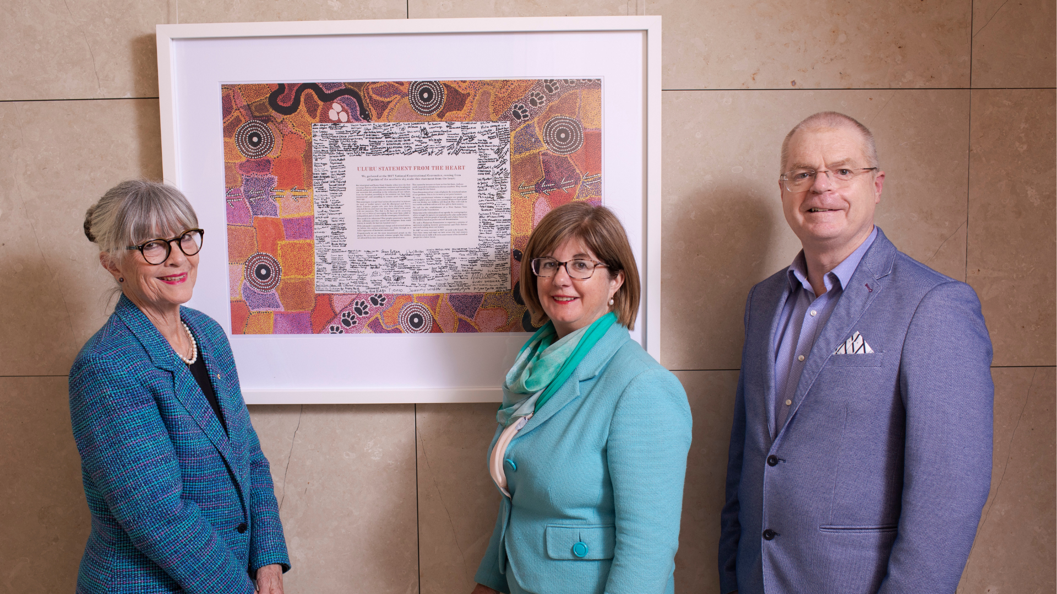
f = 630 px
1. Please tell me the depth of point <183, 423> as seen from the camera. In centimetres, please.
87.3
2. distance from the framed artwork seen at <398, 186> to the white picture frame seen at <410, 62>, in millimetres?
219
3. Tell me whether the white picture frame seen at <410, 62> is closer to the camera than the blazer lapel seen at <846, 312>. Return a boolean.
False
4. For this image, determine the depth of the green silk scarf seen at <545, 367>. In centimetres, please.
92.5
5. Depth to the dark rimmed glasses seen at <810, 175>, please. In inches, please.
36.2
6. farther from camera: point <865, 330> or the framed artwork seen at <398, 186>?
framed artwork seen at <398, 186>
